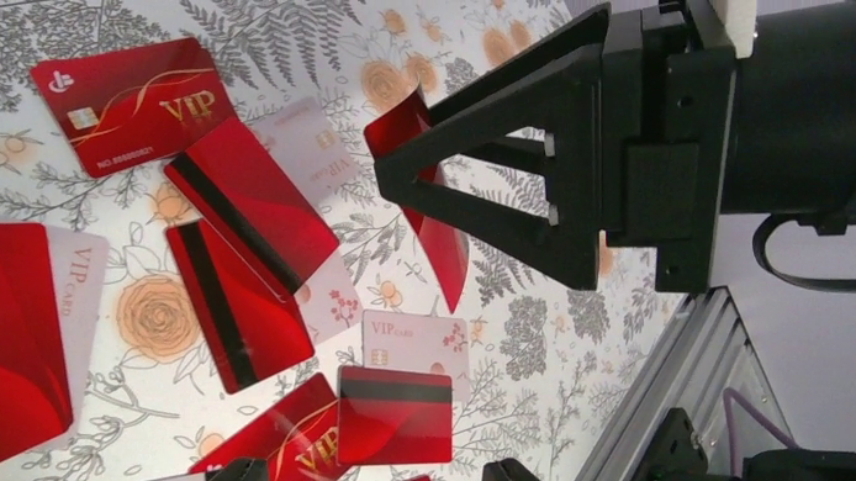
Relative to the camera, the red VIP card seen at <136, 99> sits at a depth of 25.5 centimetres.
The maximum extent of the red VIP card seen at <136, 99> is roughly 8.4 centimetres.
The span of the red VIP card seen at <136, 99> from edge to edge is 5.5 centimetres.
